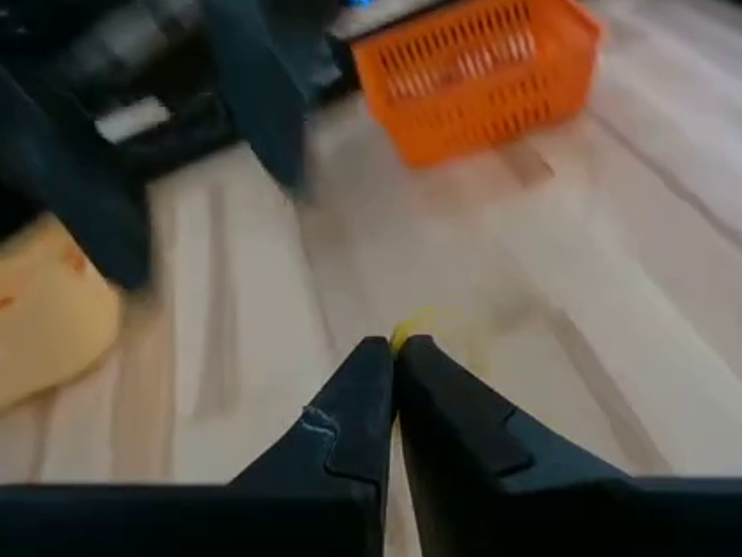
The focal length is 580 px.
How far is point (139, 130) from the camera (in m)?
0.570
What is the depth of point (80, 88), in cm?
16.7
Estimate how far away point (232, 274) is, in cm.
39.8
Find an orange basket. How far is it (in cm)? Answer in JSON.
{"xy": [479, 54], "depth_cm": 45.2}
